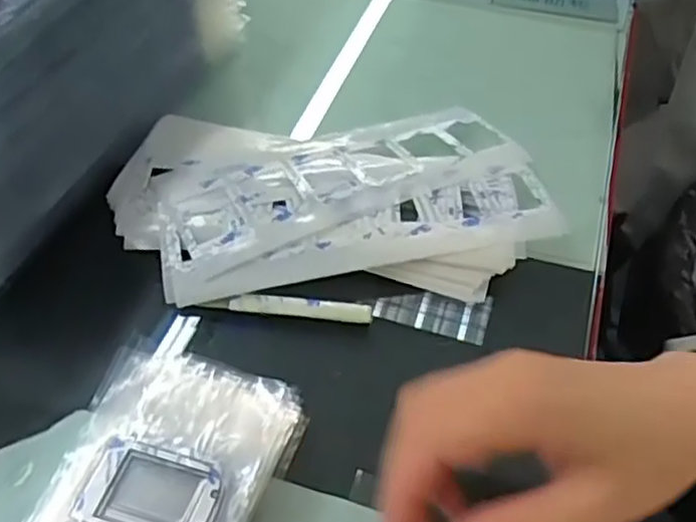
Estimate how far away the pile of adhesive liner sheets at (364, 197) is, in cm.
44.5
